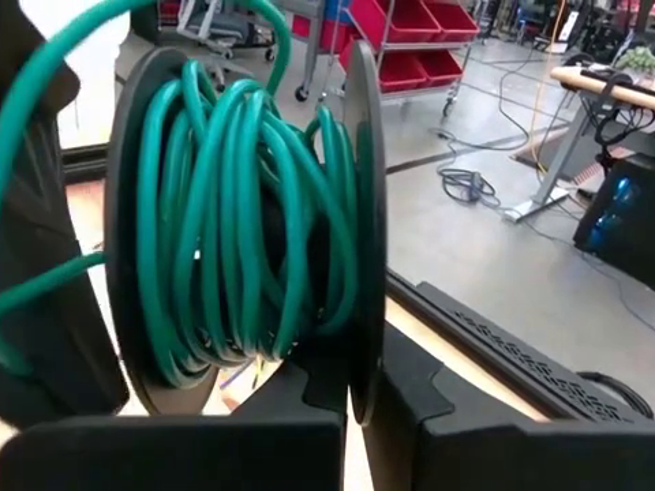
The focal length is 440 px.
(1) Figure out the distance from the fingertips to the black spool near (369,205). Report lengths in cm. Answer in JSON.
Solution: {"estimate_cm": 3.9}
